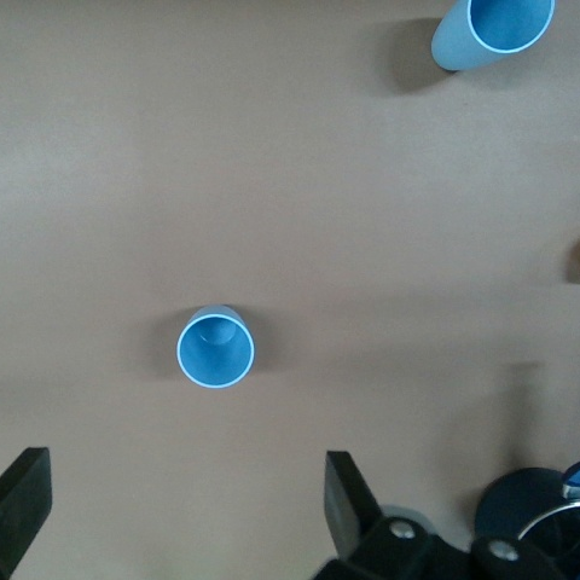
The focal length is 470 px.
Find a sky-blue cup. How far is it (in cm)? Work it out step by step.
Position in the image: (465, 27)
Opposite edges: (434, 35), (541, 35)
Size in pixels = 541 - 434 = 107 px
Physical size ≈ 10.5 cm
Depth = focal length · physical size / size in pixels = 470 · 10.5 / 107 = 46.1 cm
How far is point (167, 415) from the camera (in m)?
0.603
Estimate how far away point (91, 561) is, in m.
0.644
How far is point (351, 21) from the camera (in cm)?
51.6
